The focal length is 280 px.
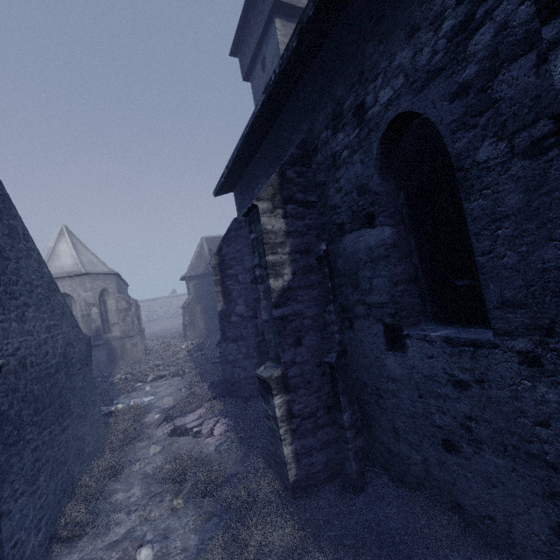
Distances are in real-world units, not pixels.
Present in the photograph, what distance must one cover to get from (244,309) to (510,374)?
7336 millimetres

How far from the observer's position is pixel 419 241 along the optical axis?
3.77 metres

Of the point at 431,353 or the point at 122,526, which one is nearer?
the point at 431,353

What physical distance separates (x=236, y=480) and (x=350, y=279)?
4.35 metres

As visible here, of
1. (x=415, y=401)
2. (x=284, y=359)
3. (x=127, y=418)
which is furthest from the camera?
(x=127, y=418)

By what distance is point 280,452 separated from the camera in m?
4.46

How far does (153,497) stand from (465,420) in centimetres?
562

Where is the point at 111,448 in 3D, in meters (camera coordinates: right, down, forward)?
(-4.48, 4.48, 7.45)

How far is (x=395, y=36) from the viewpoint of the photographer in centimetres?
325

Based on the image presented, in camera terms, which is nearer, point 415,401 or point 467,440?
point 467,440

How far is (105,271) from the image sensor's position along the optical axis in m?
22.5

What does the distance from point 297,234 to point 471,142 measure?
108 inches

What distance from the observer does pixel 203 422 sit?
26.9ft

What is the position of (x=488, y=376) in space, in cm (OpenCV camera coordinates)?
(211, 98, 283)

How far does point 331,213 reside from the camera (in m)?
4.82

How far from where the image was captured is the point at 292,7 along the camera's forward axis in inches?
410

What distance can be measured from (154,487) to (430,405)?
18.4 ft

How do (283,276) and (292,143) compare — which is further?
(292,143)

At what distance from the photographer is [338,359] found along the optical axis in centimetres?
479

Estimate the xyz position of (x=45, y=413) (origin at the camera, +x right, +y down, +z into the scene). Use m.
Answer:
(-4.28, 2.43, 5.10)

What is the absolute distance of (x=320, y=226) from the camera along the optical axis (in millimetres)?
5113

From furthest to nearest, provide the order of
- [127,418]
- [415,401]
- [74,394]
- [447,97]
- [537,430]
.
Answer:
[127,418] → [74,394] → [415,401] → [447,97] → [537,430]

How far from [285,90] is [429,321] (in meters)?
4.70
